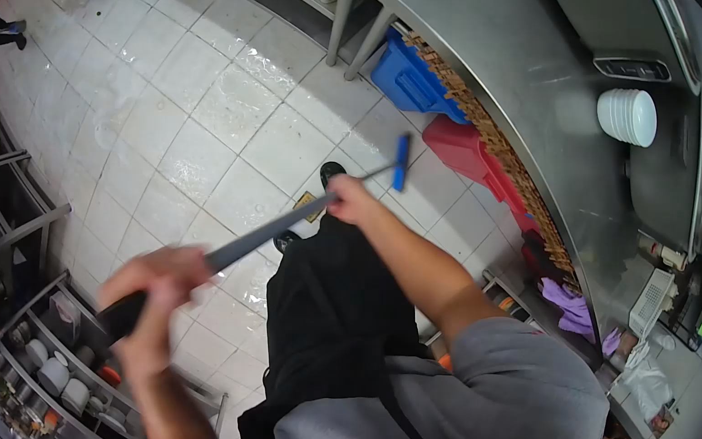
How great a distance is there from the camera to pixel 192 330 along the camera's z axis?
1.327 meters

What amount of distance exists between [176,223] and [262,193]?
46.6 centimetres

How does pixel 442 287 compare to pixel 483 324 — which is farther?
pixel 442 287

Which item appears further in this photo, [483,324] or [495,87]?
[495,87]

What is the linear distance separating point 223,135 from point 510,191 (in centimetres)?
110.6

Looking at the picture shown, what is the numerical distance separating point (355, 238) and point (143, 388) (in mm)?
538

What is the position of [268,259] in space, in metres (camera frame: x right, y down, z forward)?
(-0.388, 0.188, 1.267)

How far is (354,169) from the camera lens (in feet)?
3.884

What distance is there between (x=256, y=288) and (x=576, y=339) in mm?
1620

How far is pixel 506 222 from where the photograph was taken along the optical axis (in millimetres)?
1363

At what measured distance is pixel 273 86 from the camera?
1040 mm

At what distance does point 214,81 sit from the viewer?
3.226ft

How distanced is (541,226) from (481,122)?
347 millimetres

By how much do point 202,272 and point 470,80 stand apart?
1.395ft

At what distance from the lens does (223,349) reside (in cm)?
140.3

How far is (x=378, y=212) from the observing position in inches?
18.77

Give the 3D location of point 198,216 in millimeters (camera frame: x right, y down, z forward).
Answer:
(-710, -18, 1167)

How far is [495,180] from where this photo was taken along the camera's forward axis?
71.0 cm

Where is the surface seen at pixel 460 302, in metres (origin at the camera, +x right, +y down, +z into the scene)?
(0.144, 0.108, 0.334)

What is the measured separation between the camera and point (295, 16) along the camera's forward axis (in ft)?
2.602
